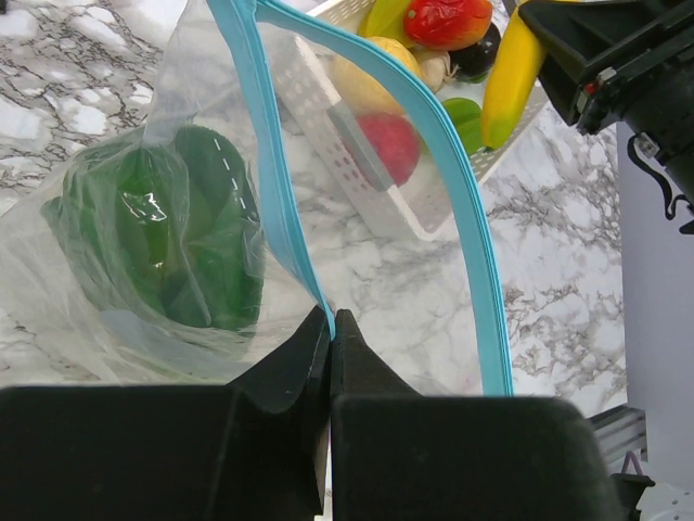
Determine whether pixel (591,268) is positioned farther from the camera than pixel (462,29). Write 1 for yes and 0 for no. 1
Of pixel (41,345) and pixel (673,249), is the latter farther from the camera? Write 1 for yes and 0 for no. 1
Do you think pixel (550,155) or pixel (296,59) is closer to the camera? pixel (296,59)
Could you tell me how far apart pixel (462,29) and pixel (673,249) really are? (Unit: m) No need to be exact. around 0.57 metres
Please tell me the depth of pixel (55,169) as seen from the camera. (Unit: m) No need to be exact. around 0.29 metres
